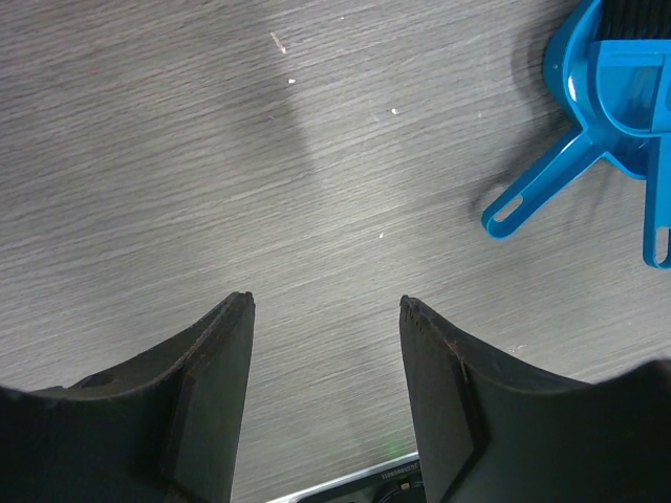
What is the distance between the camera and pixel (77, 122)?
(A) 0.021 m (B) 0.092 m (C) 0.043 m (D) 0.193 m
D
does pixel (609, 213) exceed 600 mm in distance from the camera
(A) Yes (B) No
B
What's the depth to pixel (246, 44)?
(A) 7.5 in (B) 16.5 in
A
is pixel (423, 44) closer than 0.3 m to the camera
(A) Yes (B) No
A
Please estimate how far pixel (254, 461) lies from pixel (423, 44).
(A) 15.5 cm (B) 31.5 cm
B
